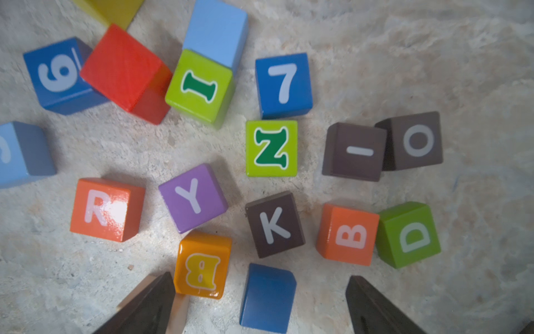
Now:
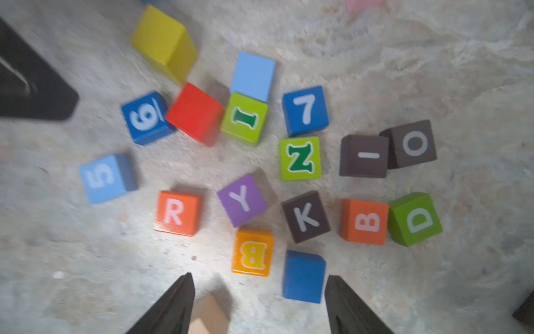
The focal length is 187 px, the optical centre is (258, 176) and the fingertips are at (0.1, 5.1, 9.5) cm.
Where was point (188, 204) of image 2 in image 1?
[117, 199]
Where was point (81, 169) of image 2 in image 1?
out of view
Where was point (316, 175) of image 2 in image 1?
[290, 171]
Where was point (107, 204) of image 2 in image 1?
[13, 191]
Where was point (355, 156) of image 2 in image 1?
[343, 151]
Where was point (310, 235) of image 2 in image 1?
[278, 248]
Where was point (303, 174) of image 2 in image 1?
[274, 169]
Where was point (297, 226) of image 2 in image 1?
[262, 237]
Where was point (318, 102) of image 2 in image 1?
[300, 75]
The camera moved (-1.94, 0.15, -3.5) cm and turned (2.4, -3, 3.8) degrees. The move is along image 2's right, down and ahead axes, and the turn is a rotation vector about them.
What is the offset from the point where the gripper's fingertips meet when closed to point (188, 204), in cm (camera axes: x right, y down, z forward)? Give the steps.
In image 1: (117, 199)
Lens distortion: small
Corrected for the turn = (117, 199) rotated by (-2.4, 3, -3.8) degrees = (133, 215)
Parallax in x = 133 - 188 = -55 px
Pixels from centre = 133 - 258 = -125 px
Depth = (focal length * move right - pixels from centre * move ahead) / parallax = (187 * (-1.94) - (-125) * (-3.5)) / (-55) = (-362.78 - 437.5) / (-55) = -800.28 / (-55) = 14.6 cm
Right of the camera: about -5.5 cm
Down from the camera: about 2.0 cm
From the fingertips = (right, down, depth) - fingertips = (-5.5, 2.0, 14.6) - (0.1, 5.1, 9.5) = (-5.6, -3.1, 5.1) cm
If I closed now, would that point be between the fingertips? no
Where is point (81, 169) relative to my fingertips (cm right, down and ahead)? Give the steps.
In image 1: out of view, so can't triangulate
Estimated depth: about 14.7 cm
Right of the camera = (x - centre x) * depth / focal length = (81 - 258) * 14.7 / 187 = -13.9 cm
Down from the camera = (y - centre y) * depth / focal length = (169 - 176) * 14.7 / 187 = -0.6 cm
From the fingertips = (right, down, depth) - fingertips = (-13.9, -0.6, 14.7) - (0.1, 5.1, 9.5) = (-14.0, -5.7, 5.2) cm
If I closed now, would that point be between the fingertips? no
